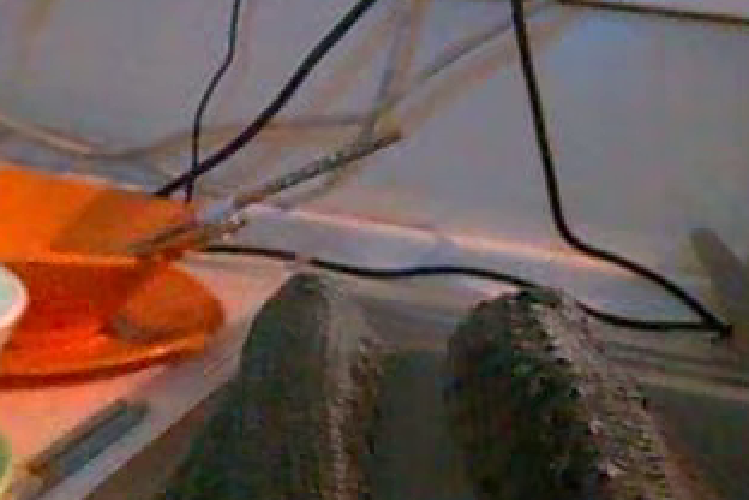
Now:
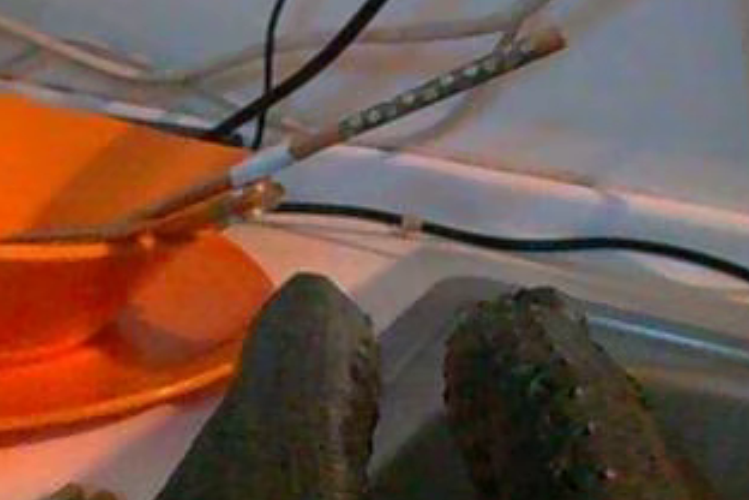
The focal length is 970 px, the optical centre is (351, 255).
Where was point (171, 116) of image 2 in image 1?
[117, 183]
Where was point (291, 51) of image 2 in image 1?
[212, 135]
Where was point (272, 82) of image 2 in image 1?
[199, 158]
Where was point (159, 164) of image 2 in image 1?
[132, 214]
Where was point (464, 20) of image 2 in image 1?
[338, 114]
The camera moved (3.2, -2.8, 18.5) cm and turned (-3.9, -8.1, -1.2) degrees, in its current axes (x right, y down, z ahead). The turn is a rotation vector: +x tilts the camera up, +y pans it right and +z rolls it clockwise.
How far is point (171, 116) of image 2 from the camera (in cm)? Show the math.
In image 1: (117, 183)
Lens distortion: small
Corrected for the turn = (117, 183) rotated by (3.9, 8.1, 1.2) degrees = (259, 115)
Shift in x = 259 - 171 = 88 px
Pixels from centre = 259 - 351 = -92 px
Depth = (focal length × move right - pixels from centre × move ahead) / shift = (970 × 3.2 - (-92) × 18.5) / 88 = (3104 - (-1702)) / 88 = 4806 / 88 = 54.6 cm
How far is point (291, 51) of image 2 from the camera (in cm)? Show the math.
In image 1: (212, 135)
Lens distortion: small
Corrected for the turn = (212, 135) rotated by (3.9, 8.1, 1.2) degrees = (353, 67)
Shift in x = 353 - 291 = 62 px
Pixels from centre = 353 - 351 = 2 px
Depth = (focal length × move right - pixels from centre × move ahead) / shift = (970 × 3.2 - 2 × 18.5) / 62 = (3104 - 37) / 62 = 3067 / 62 = 49.5 cm
